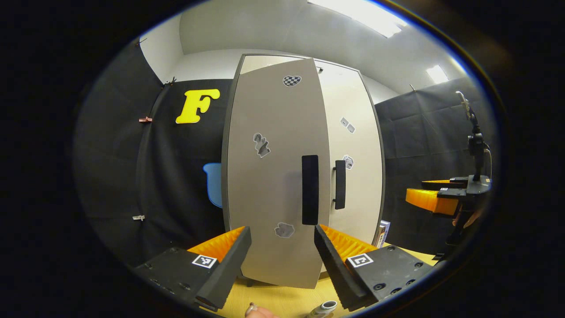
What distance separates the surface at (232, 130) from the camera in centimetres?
35.8 cm.
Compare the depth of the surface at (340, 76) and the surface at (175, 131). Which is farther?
The surface at (175, 131).
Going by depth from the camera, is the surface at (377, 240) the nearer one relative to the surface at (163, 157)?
Yes.
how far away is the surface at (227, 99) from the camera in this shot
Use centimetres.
87.4 cm.
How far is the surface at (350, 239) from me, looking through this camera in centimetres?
9.9 cm.
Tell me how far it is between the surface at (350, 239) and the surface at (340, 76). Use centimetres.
62.9 cm.
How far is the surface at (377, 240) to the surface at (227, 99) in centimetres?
136.1 cm.
